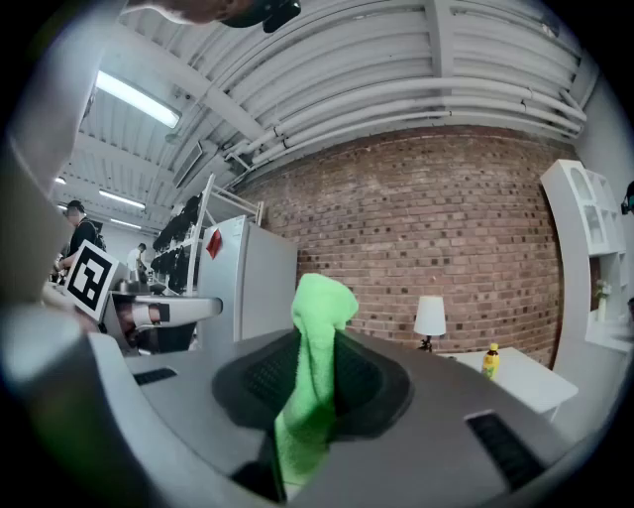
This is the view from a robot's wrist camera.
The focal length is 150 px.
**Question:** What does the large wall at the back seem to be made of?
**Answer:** Brick

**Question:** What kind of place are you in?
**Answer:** An indoor workshop or lab

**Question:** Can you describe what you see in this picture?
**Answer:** A bright green cloth hangs in front of a dark gripper, with a brick wall, a lamp, a yellow bottle on a white table, white shelves and a couple of people in the background.

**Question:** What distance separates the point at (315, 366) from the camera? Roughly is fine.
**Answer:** 9 cm.

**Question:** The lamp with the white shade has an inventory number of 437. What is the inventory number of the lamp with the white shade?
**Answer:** It is 437

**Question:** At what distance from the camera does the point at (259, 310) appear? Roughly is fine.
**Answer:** 82 cm.

